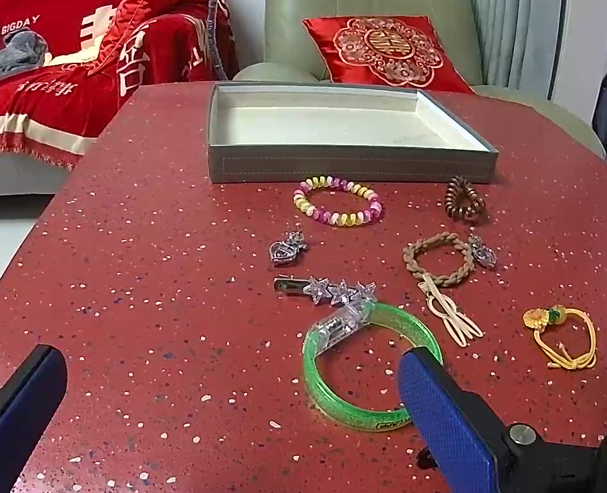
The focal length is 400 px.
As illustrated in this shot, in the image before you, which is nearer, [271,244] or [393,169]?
[271,244]

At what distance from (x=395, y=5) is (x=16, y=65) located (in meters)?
1.351

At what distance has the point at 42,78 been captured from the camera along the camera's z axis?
0.931 metres

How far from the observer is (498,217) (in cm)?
33.5

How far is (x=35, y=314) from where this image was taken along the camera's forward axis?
205 millimetres

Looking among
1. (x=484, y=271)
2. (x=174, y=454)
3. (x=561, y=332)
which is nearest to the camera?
(x=174, y=454)

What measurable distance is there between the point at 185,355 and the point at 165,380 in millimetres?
18

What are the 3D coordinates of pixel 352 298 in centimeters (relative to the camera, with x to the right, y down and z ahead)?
(3.0, 3.1, 23.6)

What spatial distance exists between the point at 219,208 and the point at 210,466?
205 millimetres

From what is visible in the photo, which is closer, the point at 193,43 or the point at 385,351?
the point at 385,351

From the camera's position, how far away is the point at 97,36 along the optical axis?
1.181m

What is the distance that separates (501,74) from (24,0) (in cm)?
188.9

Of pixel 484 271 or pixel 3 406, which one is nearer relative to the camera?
pixel 3 406

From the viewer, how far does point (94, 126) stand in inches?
34.88

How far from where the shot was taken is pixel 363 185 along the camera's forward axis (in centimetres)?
35.6

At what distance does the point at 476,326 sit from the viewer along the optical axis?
0.759 feet

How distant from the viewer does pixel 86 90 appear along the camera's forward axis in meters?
0.868

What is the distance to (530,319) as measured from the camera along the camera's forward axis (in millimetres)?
232

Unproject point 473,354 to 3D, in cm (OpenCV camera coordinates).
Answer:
(10.3, 6.3, 21.5)

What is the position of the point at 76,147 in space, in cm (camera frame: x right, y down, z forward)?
(-59.2, -26.5, 90.0)

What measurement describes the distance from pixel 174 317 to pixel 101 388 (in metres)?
0.061

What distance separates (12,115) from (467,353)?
45.51 inches

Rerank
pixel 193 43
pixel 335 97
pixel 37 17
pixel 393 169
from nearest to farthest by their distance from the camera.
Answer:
pixel 393 169 < pixel 335 97 < pixel 193 43 < pixel 37 17
